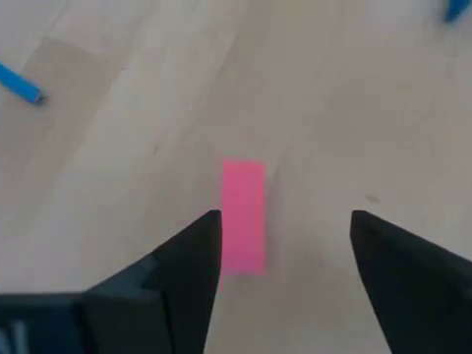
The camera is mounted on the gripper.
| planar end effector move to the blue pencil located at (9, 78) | left: 13.2 centimetres / up: 4.6 centimetres |
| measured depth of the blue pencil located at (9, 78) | 15.6 centimetres |
